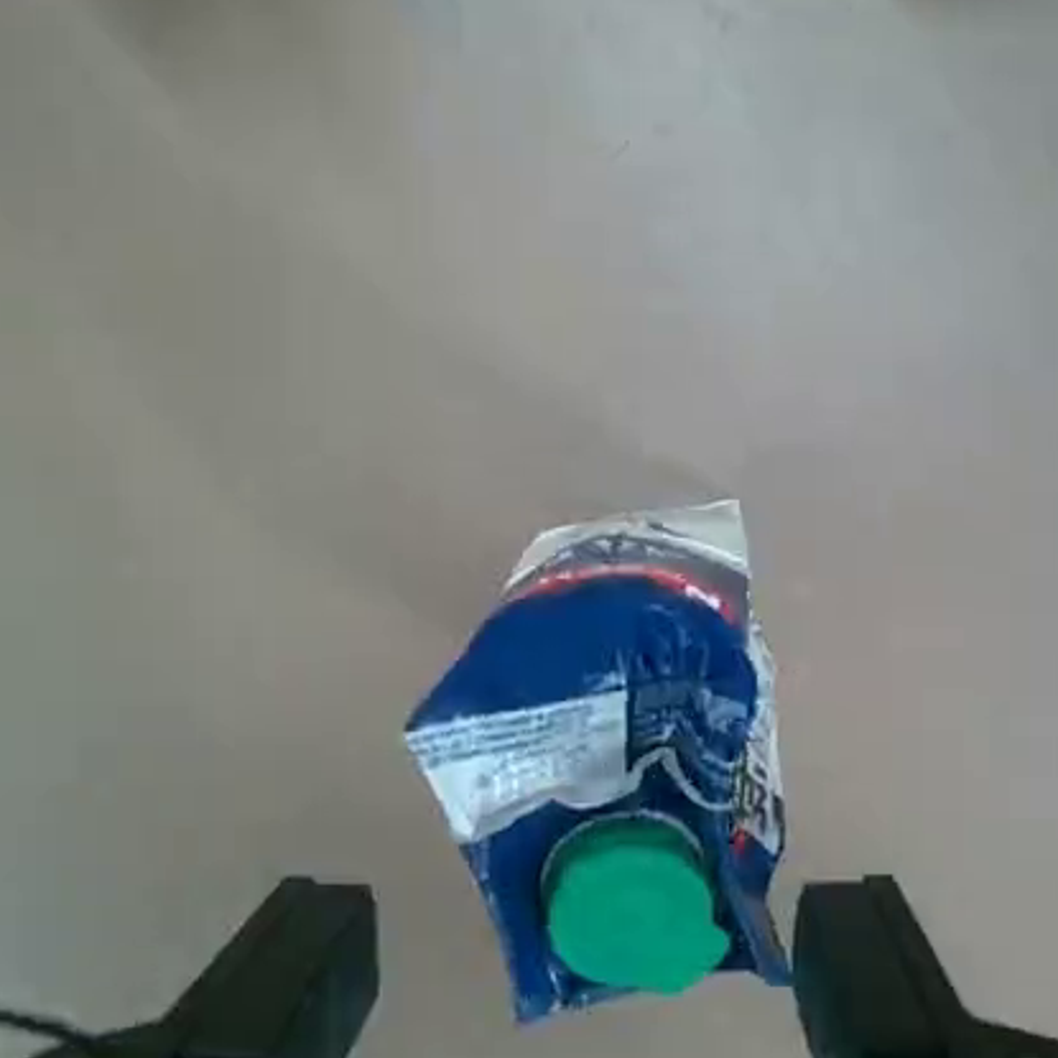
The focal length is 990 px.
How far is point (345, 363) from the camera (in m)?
0.34
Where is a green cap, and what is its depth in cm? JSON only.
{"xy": [633, 903], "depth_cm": 17.1}
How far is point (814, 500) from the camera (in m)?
0.35
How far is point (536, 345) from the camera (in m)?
0.34
